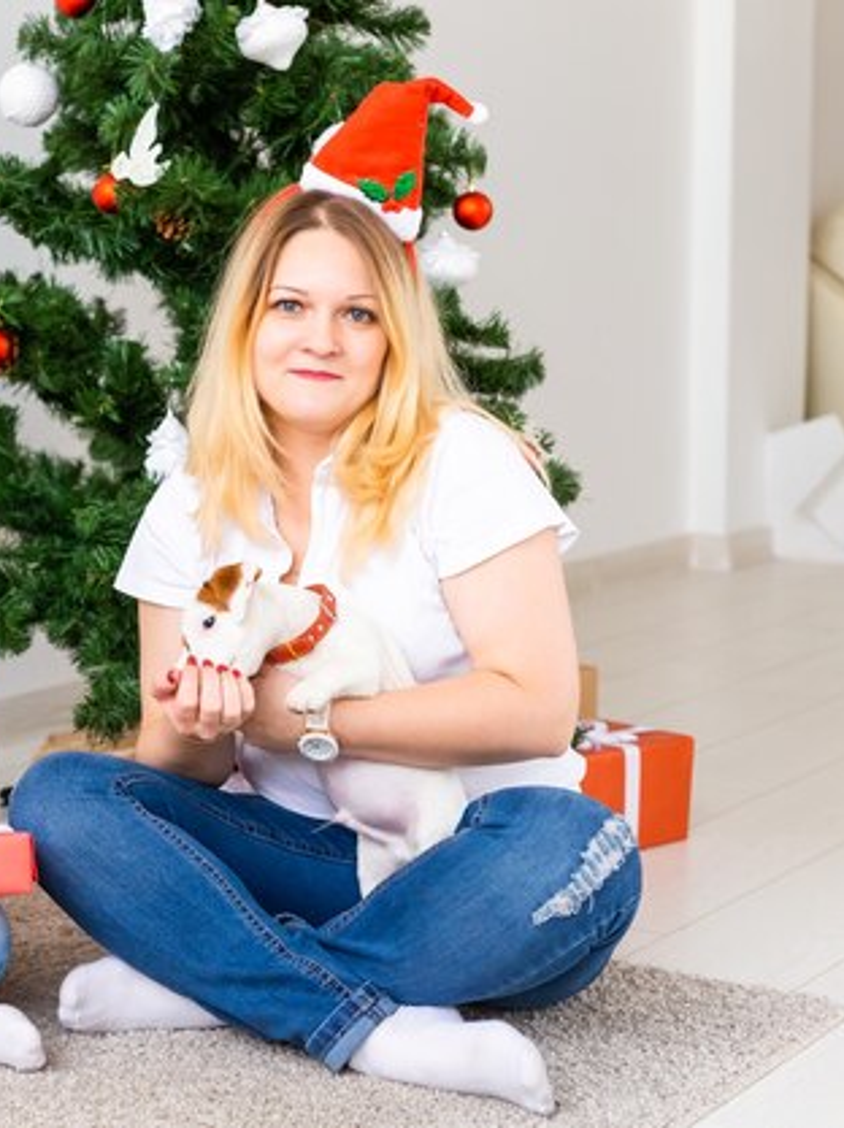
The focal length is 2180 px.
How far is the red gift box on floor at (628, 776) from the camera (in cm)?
243.2
